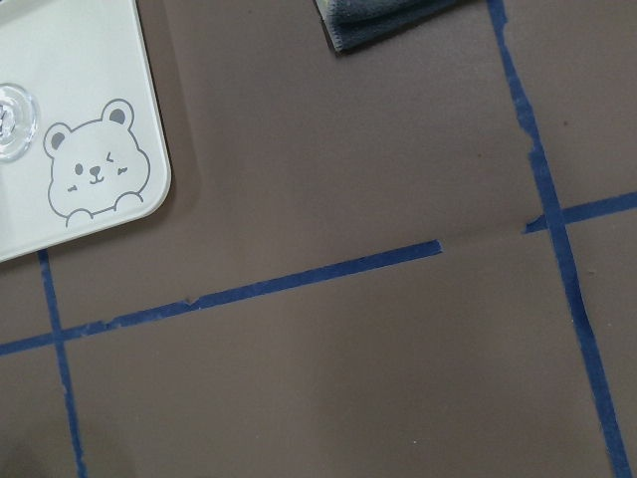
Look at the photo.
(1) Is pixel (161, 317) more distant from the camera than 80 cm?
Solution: nope
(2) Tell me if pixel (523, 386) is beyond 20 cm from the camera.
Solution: yep
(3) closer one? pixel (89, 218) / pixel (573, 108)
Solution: pixel (573, 108)
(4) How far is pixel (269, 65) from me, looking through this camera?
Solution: 34.9 cm
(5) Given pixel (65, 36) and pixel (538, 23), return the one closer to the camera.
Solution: pixel (538, 23)
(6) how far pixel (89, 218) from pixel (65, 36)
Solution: 16.3 cm
